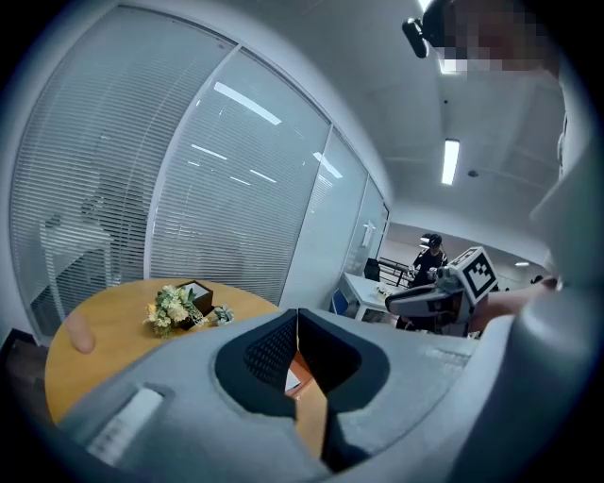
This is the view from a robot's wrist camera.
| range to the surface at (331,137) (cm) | 130 |
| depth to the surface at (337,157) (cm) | 143 |
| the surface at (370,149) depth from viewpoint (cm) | 196 |
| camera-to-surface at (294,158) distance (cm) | 107 |
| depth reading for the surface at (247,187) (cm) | 88 |
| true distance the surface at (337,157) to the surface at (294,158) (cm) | 63 |
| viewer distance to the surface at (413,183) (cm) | 324 |
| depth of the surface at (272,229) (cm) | 111 |
